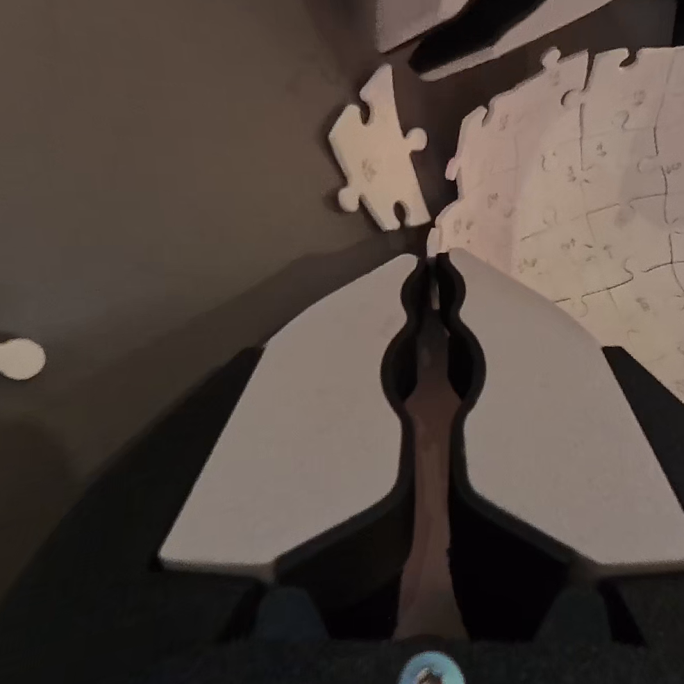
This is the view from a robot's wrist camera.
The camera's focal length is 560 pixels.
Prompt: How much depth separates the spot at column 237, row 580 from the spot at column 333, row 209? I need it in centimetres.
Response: The spot at column 333, row 209 is 6.3 centimetres farther back.

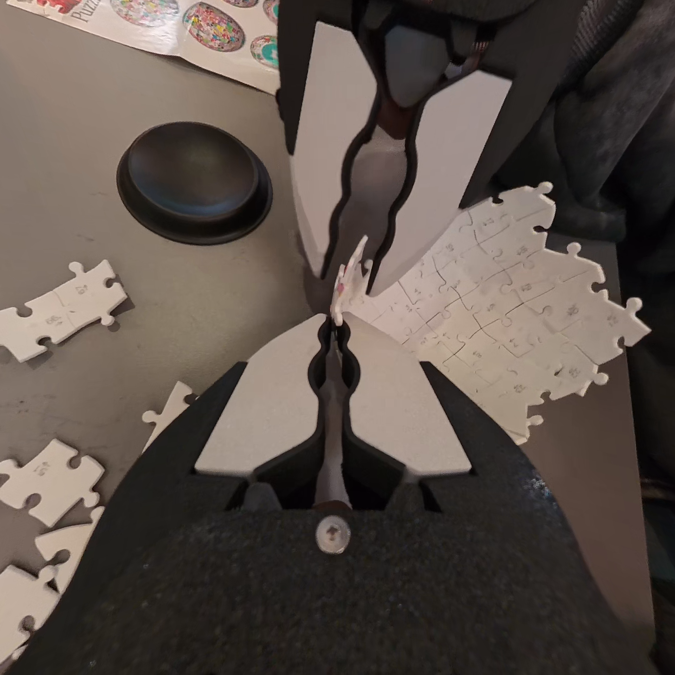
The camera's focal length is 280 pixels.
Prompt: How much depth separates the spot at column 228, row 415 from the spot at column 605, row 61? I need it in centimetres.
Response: The spot at column 605, row 61 is 9.6 centimetres farther back.

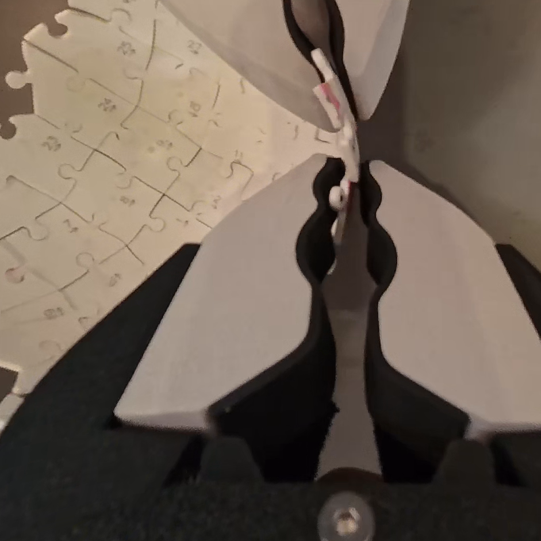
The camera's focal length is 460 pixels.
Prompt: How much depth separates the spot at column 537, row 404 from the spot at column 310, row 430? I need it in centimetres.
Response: The spot at column 310, row 430 is 12.6 centimetres farther back.

